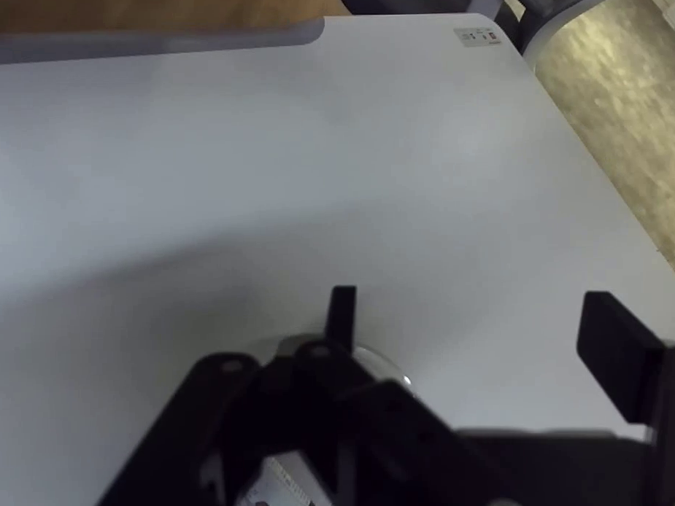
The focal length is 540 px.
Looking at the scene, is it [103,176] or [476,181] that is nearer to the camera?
[103,176]

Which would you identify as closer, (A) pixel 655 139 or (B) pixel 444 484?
(B) pixel 444 484

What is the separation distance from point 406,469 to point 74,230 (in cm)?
30.0

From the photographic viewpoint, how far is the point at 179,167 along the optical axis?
380 mm

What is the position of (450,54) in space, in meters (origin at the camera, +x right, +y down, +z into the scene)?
(0.134, -0.236, 0.628)

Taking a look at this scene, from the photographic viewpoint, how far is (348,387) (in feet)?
0.335

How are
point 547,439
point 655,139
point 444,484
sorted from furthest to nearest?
point 655,139 → point 547,439 → point 444,484

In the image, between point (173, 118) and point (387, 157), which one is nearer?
point (173, 118)

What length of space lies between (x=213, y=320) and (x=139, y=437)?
3.09 inches

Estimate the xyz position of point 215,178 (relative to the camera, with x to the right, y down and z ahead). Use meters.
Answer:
(-0.086, -0.053, 0.390)

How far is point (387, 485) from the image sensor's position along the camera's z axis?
0.085m

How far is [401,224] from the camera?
457 millimetres

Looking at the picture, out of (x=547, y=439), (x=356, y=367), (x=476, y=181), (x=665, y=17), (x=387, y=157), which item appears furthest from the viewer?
(x=665, y=17)

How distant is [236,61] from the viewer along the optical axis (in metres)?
0.454

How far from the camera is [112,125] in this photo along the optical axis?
37.1 centimetres

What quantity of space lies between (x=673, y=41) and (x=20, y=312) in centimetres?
445.7

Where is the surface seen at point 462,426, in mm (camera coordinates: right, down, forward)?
(93, 129, 391)

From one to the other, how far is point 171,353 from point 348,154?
0.231 metres

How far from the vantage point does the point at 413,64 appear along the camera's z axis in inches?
22.82

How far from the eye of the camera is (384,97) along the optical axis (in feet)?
1.735

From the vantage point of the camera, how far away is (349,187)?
1.471ft

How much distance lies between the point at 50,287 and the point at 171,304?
0.209 ft

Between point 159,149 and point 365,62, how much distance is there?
0.251 meters
